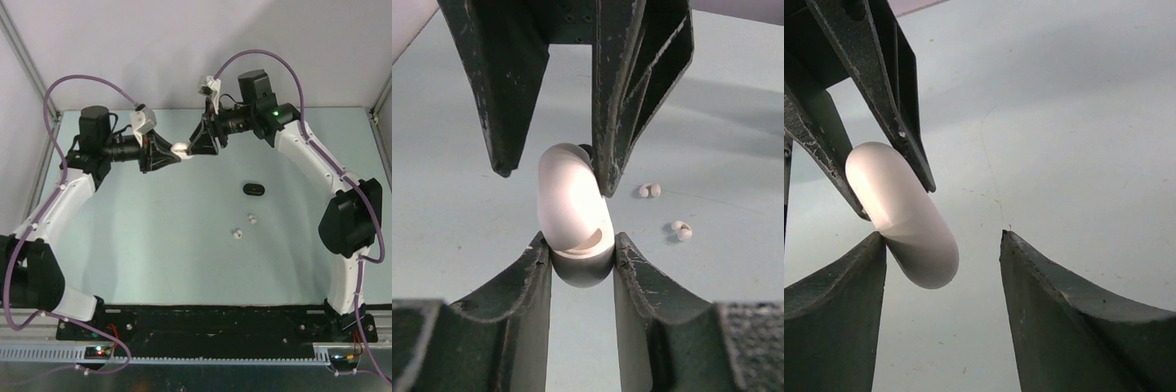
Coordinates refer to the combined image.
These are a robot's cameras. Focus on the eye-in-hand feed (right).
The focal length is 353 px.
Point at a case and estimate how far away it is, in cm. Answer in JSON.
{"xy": [902, 215], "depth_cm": 13.3}
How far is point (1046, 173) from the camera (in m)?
0.426
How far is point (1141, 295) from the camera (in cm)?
35.1
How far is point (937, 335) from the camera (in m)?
0.394
